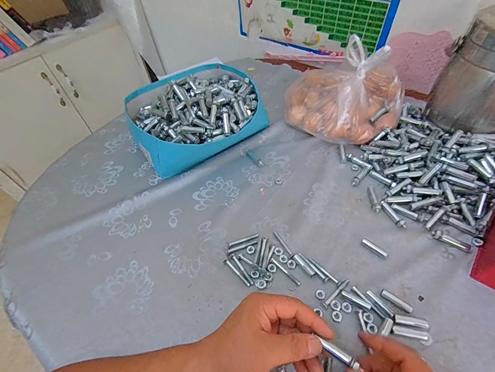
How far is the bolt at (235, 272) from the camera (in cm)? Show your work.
Opposite edges: (224, 260), (250, 285)
True size ≈ 5.6 cm
Size in the image = √((250 − 224)² + (285 − 260)²) = 36 px
Focal length ≈ 260 px
Distance = focal length × true size / size in the image = 260 × 5.6 / 36 = 40.4 cm
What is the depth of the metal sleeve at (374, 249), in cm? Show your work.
Opposite edges: (361, 240), (386, 257)
True size ≈ 4.7 cm
Size in the image = √((386 − 361)² + (257 − 240)²) = 30 px
Distance = focal length × true size / size in the image = 260 × 4.7 / 30 = 40.7 cm
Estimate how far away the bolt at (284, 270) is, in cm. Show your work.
Opposite edges: (271, 258), (300, 285)
True size ≈ 6.0 cm
Size in the image = √((300 − 271)² + (285 − 258)²) = 40 px
Distance = focal length × true size / size in the image = 260 × 6.0 / 40 = 39.0 cm
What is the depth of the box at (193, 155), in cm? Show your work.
Opposite edges: (134, 141), (255, 84)
True size ≈ 29.9 cm
Size in the image = √((255 − 134)² + (141 − 84)²) = 134 px
Distance = focal length × true size / size in the image = 260 × 29.9 / 134 = 58.0 cm
